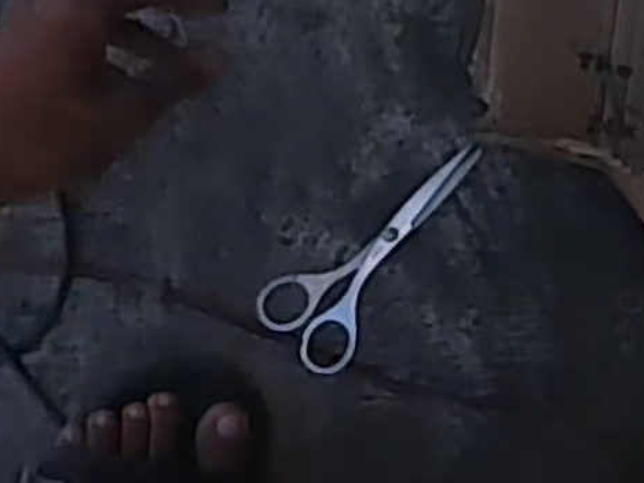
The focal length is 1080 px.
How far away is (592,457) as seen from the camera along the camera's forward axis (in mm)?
599

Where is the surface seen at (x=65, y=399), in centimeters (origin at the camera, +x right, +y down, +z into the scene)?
(-13.9, 8.8, 61.5)

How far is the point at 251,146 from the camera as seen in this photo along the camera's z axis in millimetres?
612

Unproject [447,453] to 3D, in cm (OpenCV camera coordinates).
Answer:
(7.2, 12.2, 60.9)

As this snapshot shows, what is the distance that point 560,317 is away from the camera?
60.5 cm

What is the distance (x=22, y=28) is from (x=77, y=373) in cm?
22.8

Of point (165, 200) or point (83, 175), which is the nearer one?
point (83, 175)

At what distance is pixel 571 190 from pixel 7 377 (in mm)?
331

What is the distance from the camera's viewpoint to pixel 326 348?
608mm

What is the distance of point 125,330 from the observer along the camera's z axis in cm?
61.5

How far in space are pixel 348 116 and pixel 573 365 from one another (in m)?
0.190

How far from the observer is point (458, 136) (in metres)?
0.601

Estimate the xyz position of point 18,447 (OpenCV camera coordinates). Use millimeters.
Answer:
(-166, 115, 623)

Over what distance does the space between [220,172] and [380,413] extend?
0.529 feet

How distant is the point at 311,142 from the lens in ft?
2.002

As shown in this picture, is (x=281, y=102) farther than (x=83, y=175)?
Yes

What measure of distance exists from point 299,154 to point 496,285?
132 millimetres

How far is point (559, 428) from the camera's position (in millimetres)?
605

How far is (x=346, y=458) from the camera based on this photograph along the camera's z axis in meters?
0.617

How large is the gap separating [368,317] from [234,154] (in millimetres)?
116
